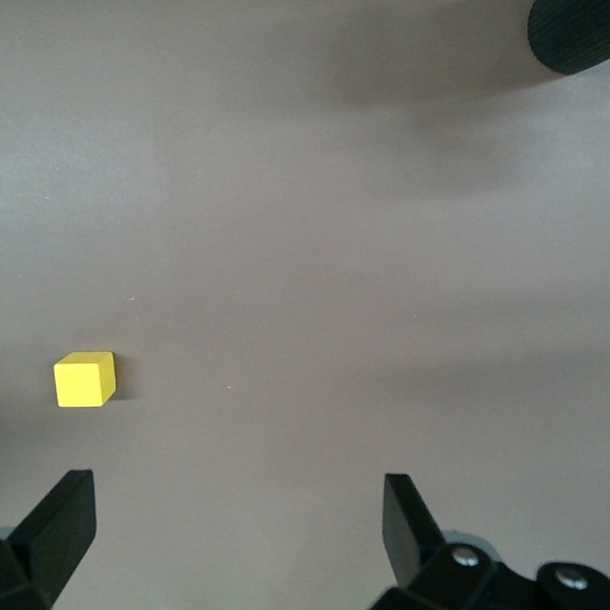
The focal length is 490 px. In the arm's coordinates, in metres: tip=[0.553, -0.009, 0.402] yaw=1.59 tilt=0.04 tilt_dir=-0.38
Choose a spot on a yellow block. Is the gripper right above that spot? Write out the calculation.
Yellow block: pixel (85, 374)
Spot straight below the gripper: (269, 304)
Offset right in the image ≈ -0.197 m
Offset up in the image ≈ -0.066 m
Image right, in the arm's axes = (cos(yaw), sin(yaw)) = (cos(1.59), sin(1.59)) = (-0.019, 1.000)
Image up, in the arm's axes = (-sin(yaw), cos(yaw)) = (-1.000, -0.019)
Move = offset right × image right + offset up × image up = -0.197 × (-0.019, 1.000) + (-0.066) × (-1.000, -0.019) = (0.070, -0.196) m
Goal = tip + move = (0.553, -0.009) + (0.070, -0.196) = (0.623, -0.205) m
Length of the move = √(0.070² + (-0.196)²) = 0.208 m
Lined up (within 0.02 m)? 0.208 ≥ 0.02, so no
